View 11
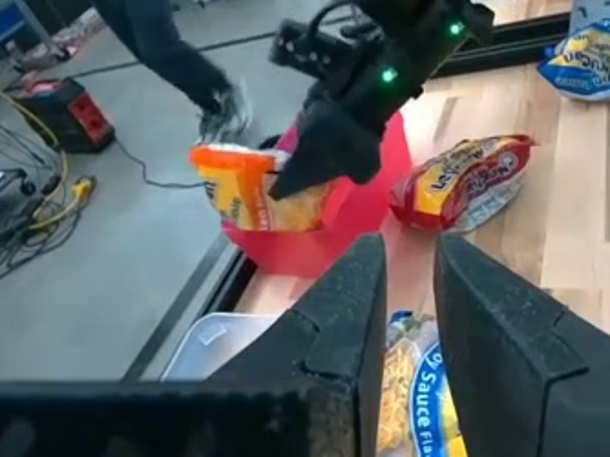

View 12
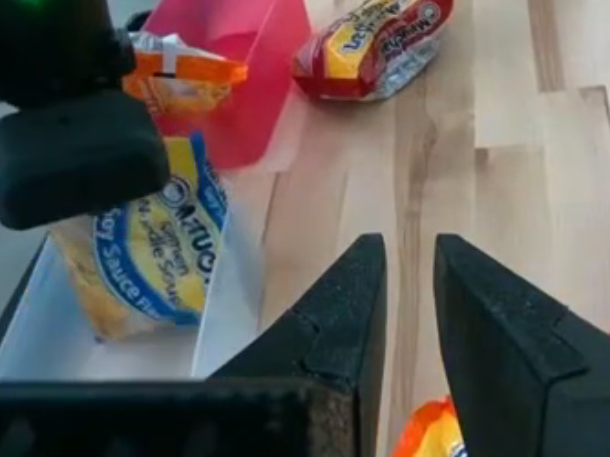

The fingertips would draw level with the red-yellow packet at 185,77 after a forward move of 11.0 inches.
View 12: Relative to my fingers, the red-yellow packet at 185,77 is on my left.
